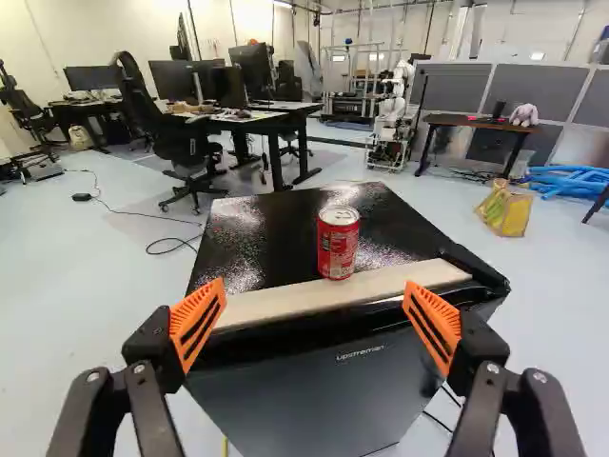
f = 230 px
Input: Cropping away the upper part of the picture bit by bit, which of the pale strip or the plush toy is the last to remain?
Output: The pale strip
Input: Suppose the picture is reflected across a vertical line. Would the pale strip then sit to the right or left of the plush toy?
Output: Right
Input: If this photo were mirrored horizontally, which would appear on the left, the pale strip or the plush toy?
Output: The plush toy
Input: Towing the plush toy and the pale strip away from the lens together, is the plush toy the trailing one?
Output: No
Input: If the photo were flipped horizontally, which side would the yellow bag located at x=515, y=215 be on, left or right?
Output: Left
